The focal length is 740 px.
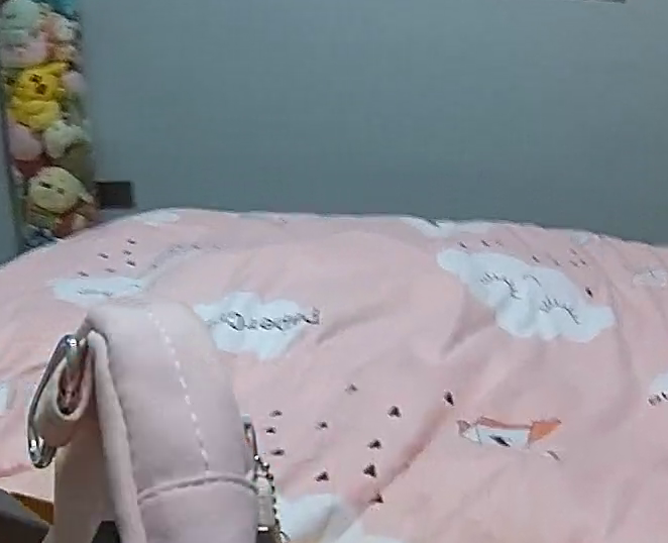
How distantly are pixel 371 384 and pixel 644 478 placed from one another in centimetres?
28.7

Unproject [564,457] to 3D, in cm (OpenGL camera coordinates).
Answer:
(20.6, -15.5, -62.9)

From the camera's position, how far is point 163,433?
12.8 centimetres

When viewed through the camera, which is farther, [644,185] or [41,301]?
[644,185]

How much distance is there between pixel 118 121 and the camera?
7.630ft

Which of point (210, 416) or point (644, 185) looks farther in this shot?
point (644, 185)

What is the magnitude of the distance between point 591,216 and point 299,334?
1466 mm

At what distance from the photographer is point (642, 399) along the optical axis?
0.756 m

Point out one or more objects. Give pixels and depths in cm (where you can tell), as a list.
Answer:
- silver clip ring [42,421]
- pink cloud-print duvet [657,415]: 71.7 cm

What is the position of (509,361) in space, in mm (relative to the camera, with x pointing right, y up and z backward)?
(190, -93, -800)

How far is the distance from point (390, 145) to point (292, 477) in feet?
5.462

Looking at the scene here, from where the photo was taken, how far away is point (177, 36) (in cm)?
219.7

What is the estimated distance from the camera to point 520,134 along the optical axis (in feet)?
6.762

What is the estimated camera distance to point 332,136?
7.175ft

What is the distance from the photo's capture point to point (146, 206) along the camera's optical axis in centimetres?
239.5

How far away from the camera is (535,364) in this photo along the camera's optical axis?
802 millimetres

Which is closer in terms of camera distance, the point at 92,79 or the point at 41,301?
the point at 41,301

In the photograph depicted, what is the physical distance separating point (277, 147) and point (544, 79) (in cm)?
80.4
